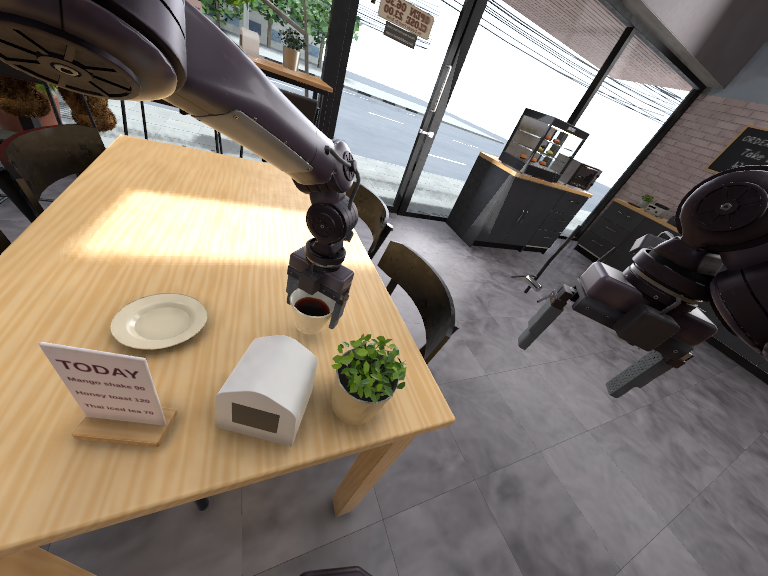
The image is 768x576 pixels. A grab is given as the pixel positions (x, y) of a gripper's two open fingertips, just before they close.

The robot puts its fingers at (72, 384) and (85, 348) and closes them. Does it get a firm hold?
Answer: Yes

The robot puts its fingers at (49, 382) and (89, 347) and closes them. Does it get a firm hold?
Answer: Yes

